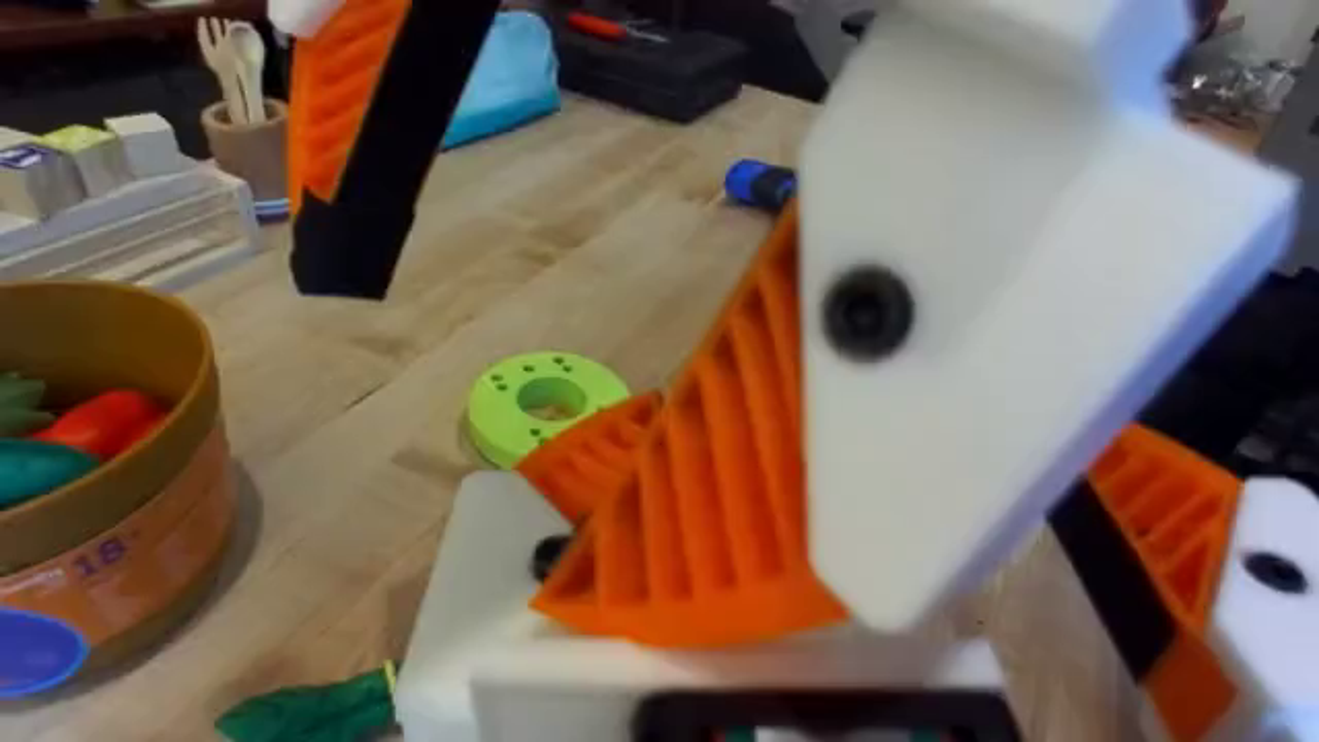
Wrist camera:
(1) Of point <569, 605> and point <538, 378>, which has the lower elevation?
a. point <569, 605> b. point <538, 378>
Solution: b. point <538, 378>
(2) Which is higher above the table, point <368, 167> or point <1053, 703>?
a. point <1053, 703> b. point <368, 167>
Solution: b. point <368, 167>
